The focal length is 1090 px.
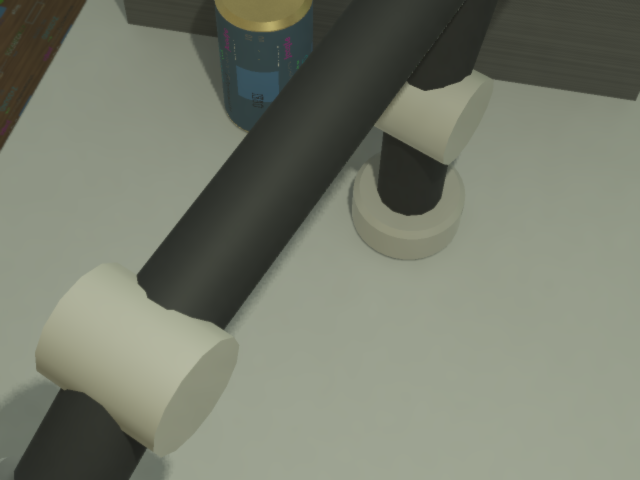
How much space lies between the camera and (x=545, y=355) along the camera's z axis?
0.724 meters

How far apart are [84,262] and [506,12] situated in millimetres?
346

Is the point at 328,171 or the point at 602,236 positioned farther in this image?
the point at 602,236

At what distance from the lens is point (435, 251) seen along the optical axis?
2.479 ft

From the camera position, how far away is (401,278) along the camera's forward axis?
0.752 m

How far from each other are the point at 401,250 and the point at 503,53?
7.17 inches

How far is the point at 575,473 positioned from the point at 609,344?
0.312 feet

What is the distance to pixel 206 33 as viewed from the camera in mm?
859

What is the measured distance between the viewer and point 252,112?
0.786 meters

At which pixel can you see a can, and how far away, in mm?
[260,52], 728 mm

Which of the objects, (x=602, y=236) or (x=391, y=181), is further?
(x=602, y=236)

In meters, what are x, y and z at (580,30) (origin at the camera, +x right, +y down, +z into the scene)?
(0.186, -0.150, 0.782)

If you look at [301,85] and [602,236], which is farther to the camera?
[602,236]

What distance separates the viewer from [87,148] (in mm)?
804

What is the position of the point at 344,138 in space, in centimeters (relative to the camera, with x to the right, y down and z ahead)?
(1.1, -4.6, 50.0)

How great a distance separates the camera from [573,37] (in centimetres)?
78.9

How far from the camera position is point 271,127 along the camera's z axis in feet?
1.616

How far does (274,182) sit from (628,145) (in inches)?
16.46
